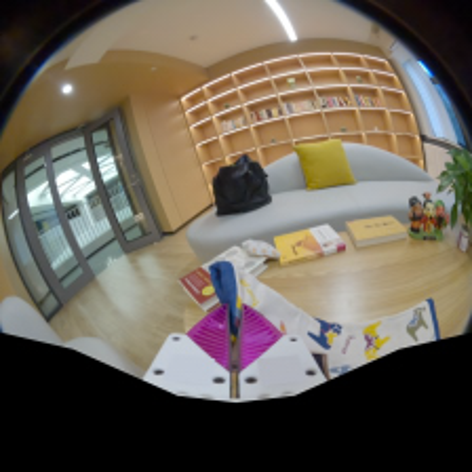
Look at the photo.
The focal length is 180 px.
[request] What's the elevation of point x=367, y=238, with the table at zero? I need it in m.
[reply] 0.018
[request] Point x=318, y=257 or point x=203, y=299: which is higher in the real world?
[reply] point x=203, y=299
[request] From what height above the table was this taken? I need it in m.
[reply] 0.318
